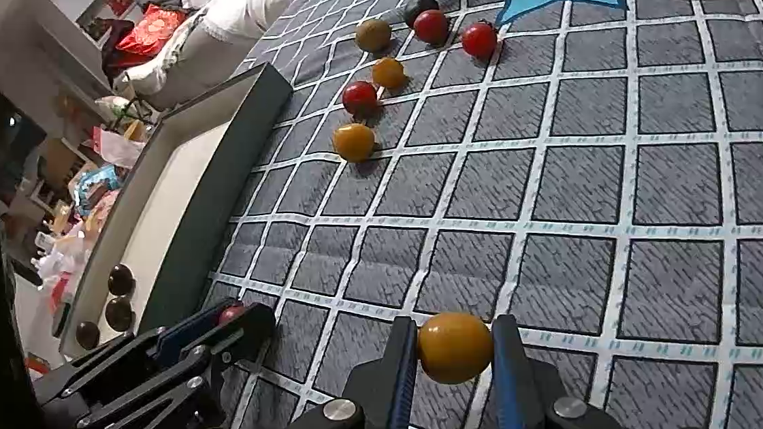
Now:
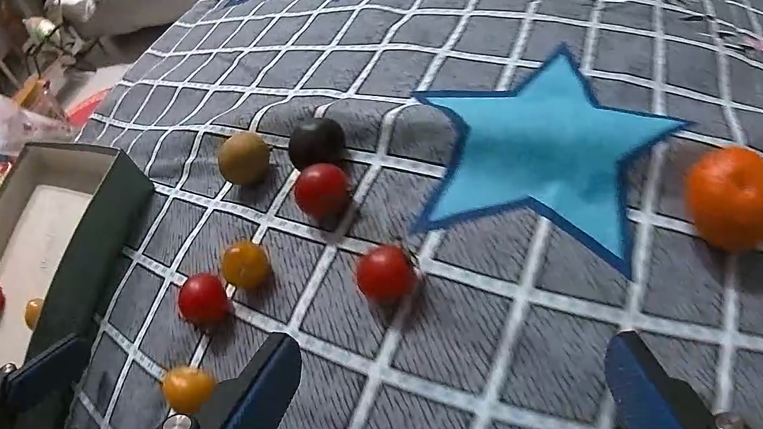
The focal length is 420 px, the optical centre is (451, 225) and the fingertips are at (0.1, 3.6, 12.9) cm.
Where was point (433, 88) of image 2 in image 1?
out of view
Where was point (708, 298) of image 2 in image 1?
[680, 6]
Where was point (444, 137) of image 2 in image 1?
out of view
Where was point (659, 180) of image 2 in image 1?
out of view
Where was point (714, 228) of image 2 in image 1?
out of view
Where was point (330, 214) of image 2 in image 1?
[439, 41]
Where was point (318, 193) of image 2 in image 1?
[430, 26]
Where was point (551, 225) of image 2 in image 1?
[572, 2]
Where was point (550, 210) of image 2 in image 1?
out of view
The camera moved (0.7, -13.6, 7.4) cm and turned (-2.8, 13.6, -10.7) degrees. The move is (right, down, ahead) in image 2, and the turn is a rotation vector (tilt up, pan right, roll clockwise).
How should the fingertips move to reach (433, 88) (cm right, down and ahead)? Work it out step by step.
Match in image 1: out of view, so can't triangulate
Depth by eye ≈ 20.6 cm
Right of the camera ≈ -0.9 cm
Down from the camera ≈ -6.9 cm
From the fingertips = (right, down, depth) - fingertips = (-0.9, -6.9, 20.6) - (0.1, 3.6, 12.9) = (-1.0, -10.5, 7.7) cm
If I closed now, would that point be between the fingertips? no
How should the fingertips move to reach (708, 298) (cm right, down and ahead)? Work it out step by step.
Match in image 1: (680, 6)
Lens distortion: too large to triangulate
Depth by eye ≈ 13.1 cm
Right of the camera ≈ 9.4 cm
Down from the camera ≈ 2.7 cm
From the fingertips = (right, down, depth) - fingertips = (9.4, 2.7, 13.1) - (0.1, 3.6, 12.9) = (9.3, -0.9, 0.2) cm
If I closed now, would that point be between the fingertips? no
